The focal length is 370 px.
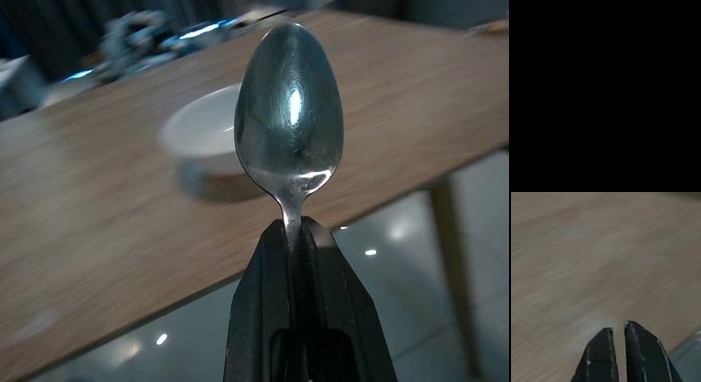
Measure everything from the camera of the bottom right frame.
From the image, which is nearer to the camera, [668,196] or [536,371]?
[536,371]

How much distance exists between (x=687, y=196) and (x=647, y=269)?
0.090 m

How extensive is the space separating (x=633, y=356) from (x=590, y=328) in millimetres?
118

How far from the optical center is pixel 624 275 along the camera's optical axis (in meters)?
0.233

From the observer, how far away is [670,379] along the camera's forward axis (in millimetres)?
81

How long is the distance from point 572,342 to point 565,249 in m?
0.070

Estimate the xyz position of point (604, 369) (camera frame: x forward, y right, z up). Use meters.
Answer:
(0.085, 0.000, -0.019)

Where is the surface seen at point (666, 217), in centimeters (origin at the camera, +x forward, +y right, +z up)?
(27.6, 4.4, 5.1)

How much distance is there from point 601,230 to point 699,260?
0.068 meters

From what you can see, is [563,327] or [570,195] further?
[570,195]

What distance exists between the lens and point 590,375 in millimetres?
83

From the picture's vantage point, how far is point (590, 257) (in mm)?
239

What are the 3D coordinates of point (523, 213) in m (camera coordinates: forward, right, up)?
(0.258, -0.057, 0.051)

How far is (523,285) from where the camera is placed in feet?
0.714

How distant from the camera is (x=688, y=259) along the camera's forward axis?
25.1cm

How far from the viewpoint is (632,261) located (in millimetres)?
242

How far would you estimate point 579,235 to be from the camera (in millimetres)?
250

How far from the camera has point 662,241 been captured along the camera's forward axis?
0.258 m

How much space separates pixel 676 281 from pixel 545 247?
86 millimetres

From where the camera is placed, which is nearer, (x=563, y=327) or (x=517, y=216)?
(x=563, y=327)

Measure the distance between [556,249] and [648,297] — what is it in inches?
2.61
